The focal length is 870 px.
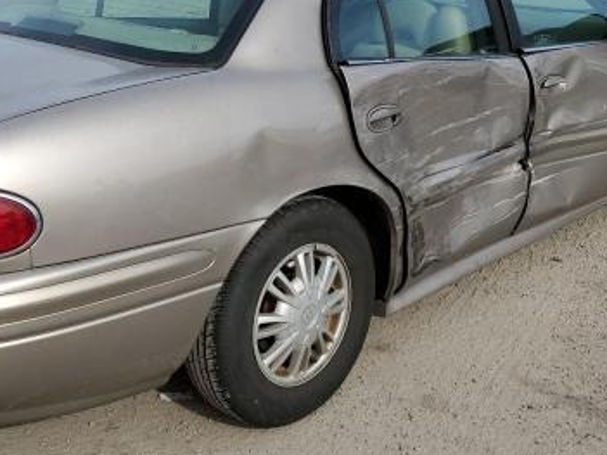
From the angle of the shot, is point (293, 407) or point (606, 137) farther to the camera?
point (606, 137)

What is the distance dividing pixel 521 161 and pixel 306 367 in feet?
4.21

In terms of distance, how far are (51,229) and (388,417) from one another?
138 cm

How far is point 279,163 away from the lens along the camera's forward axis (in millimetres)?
2485

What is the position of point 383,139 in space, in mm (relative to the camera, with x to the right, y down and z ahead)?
(253, -284, 2801)

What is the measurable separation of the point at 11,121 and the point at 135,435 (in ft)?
3.81

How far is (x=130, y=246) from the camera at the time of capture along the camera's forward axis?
219 centimetres

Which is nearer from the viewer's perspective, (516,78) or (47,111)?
(47,111)

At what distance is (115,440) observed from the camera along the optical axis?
2724 mm

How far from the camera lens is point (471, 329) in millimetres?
3550

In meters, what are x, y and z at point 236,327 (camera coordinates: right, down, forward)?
(-0.20, 0.29, 2.52)

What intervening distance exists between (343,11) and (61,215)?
1.22 metres

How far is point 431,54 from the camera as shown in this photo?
9.95 ft

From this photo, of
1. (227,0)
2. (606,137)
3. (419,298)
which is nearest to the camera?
(227,0)

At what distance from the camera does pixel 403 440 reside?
2804 millimetres

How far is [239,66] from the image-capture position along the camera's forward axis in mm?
2463

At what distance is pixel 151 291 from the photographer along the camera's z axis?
2265 millimetres

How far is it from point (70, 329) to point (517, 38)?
7.10ft

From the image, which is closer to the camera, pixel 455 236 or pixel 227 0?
pixel 227 0

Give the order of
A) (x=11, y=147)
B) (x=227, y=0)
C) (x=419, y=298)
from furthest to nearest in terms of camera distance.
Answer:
(x=419, y=298)
(x=227, y=0)
(x=11, y=147)

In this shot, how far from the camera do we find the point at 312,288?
2732 mm

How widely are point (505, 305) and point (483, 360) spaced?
521 millimetres

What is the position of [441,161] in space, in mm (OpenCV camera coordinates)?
(478, -230, 3059)
